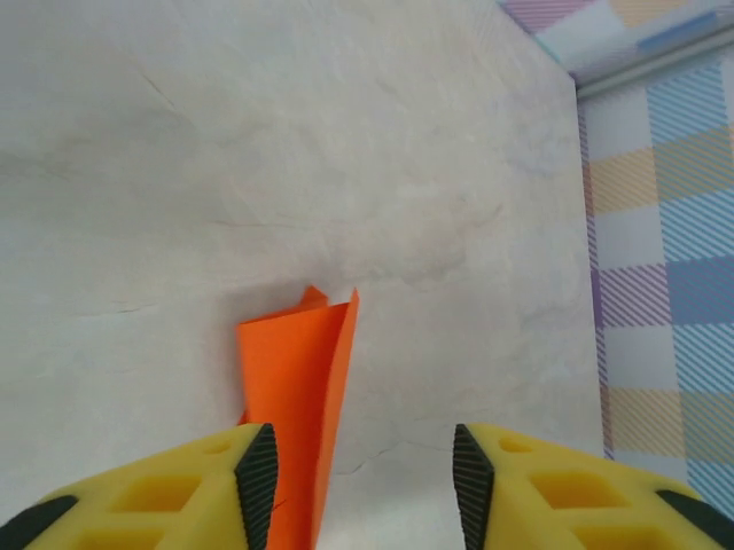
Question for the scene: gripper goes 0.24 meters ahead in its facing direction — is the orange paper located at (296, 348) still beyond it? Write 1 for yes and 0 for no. 0
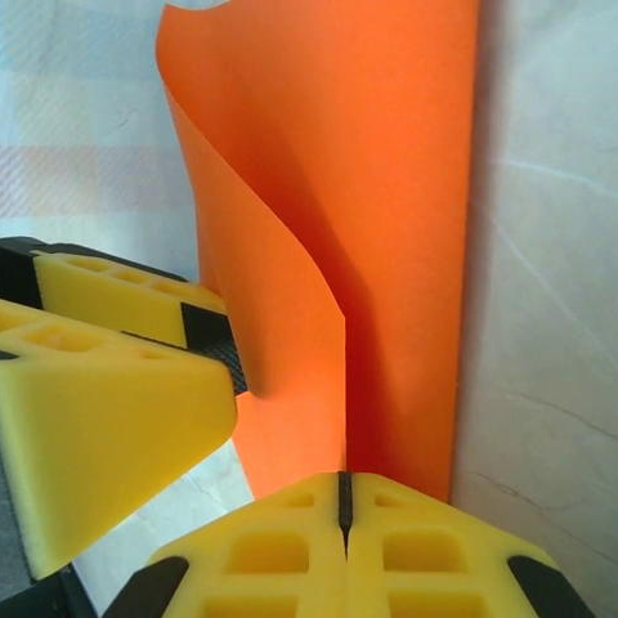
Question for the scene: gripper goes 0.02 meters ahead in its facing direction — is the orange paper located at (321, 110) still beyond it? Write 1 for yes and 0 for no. 1
